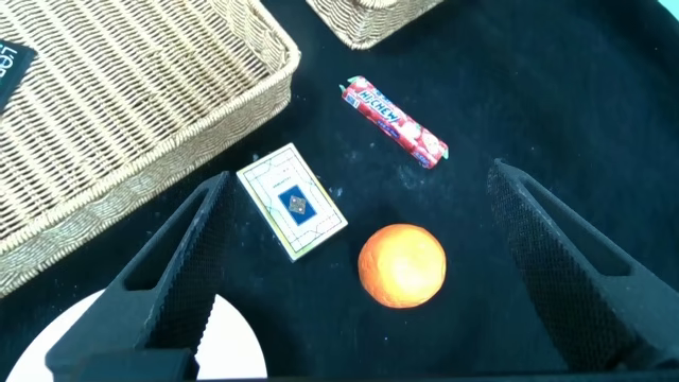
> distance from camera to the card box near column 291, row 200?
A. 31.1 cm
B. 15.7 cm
A. 31.1 cm
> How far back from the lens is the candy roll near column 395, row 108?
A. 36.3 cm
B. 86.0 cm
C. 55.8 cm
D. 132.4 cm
A. 36.3 cm
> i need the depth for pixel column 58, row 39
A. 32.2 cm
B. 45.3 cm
A. 32.2 cm
